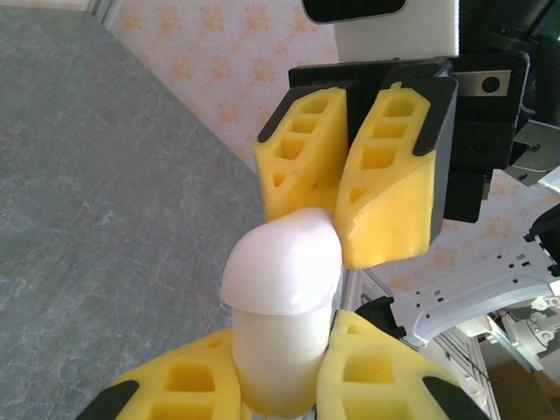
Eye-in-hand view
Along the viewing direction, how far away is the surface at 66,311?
The surface at 66,311 has a depth from the camera of 13.5 in.

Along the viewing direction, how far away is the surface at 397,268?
The surface at 397,268 has a depth from the camera of 32.2 in.

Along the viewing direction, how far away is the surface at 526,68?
The surface at 526,68 has a depth from the camera of 4.9 in.

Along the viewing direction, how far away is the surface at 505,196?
The surface at 505,196 has a depth from the camera of 26.9 in.

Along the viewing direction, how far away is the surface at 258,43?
The surface at 258,43 has a depth from the camera of 26.6 in.

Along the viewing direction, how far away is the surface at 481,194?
The surface at 481,194 has a depth from the camera of 5.7 in.

